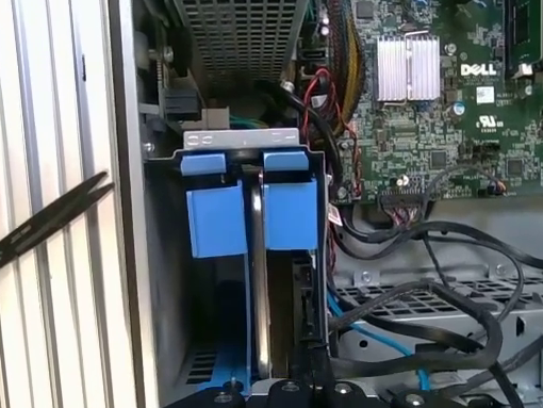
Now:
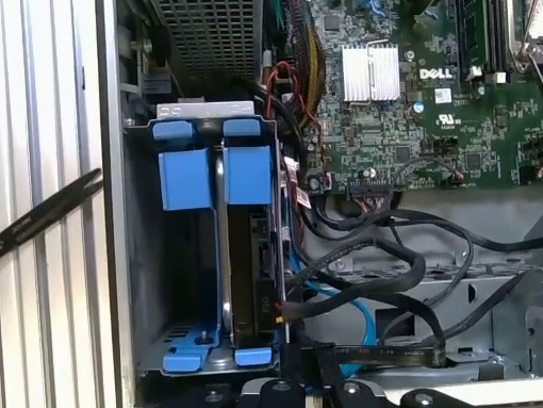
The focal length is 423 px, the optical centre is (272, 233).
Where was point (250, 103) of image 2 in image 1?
[295, 131]
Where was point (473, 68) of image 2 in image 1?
[522, 66]
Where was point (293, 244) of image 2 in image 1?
[328, 276]
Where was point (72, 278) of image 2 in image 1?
[78, 291]
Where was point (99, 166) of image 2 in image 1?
[106, 170]
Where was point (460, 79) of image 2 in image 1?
[505, 76]
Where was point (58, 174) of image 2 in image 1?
[59, 177]
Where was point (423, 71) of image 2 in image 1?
[464, 67]
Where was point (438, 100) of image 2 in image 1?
[479, 100]
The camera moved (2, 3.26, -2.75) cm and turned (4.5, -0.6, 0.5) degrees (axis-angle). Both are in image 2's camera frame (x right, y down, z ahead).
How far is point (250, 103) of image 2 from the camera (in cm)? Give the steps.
In image 1: (295, 131)
Lens distortion: small
Corrected for the turn = (295, 131) rotated by (-4.5, 0.6, -0.5) degrees = (298, 165)
Parallax in y = 165 − 103 = 62 px
Pixels from centre = 165 − 233 = -68 px
Depth = (focal length × move down − pixels from centre × move ahead) ÷ parallax = (423 × 3.26 − (-68) × (-2.75)) ÷ 62 = (1378.98 − 187) ÷ 62 = 1191.98 ÷ 62 = 19.2 cm
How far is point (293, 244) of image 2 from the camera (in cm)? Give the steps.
In image 1: (328, 276)
Lens distortion: small
Corrected for the turn = (328, 276) rotated by (-4.5, 0.6, -0.5) degrees = (334, 309)
Parallax in y = 309 − 244 = 65 px
Pixels from centre = 309 − 233 = 76 px
Depth = (focal length × move down − pixels from centre × move ahead) ÷ parallax = (423 × 3.26 − 76 × (-2.75)) ÷ 65 = (1378.98 − (-209)) ÷ 65 = 1587.98 ÷ 65 = 24.4 cm
